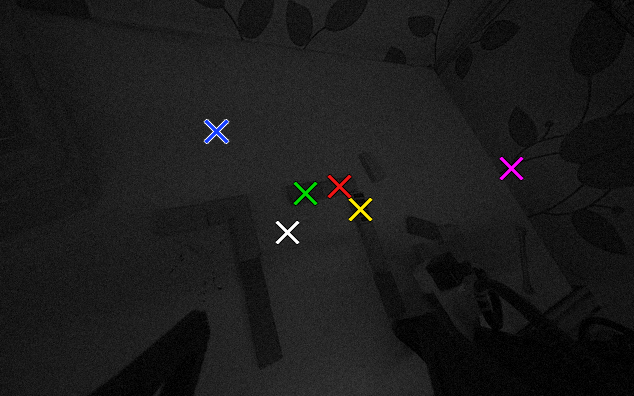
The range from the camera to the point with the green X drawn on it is 0.373 meters.
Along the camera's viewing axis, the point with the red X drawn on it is 0.404 meters out.
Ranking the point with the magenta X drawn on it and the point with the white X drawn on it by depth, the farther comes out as the point with the magenta X drawn on it.
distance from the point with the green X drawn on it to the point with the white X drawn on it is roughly 0.069 meters
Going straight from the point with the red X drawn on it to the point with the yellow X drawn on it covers 0.053 meters.
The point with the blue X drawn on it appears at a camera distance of 0.383 meters.
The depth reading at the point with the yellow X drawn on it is 0.402 meters.
